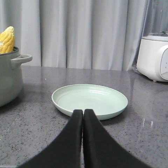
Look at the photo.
**Question:** fingertips—the green plate @ (91, 98) distance? No need to be exact.
**Answer:** About 378 millimeters.

